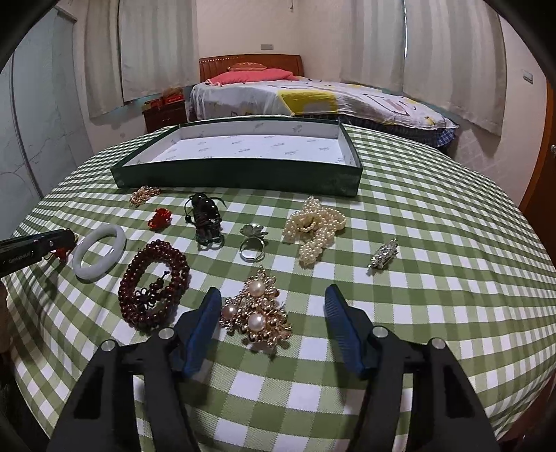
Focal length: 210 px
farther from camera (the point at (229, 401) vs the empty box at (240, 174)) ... empty box at (240, 174)
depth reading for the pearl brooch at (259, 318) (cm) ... 10.4
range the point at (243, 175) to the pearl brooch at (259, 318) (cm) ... 15.5
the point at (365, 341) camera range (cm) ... 6.9
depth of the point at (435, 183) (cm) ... 24.6
